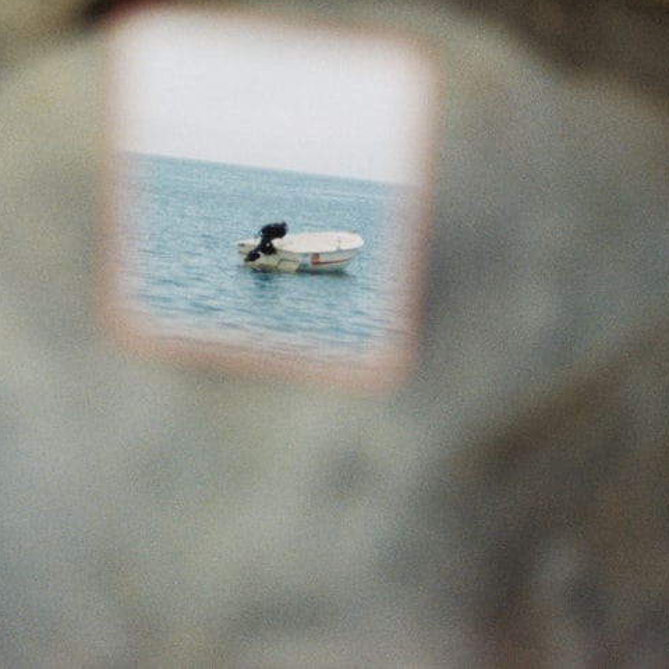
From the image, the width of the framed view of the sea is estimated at 4.2 in.
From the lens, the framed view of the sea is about 24.0 in away.
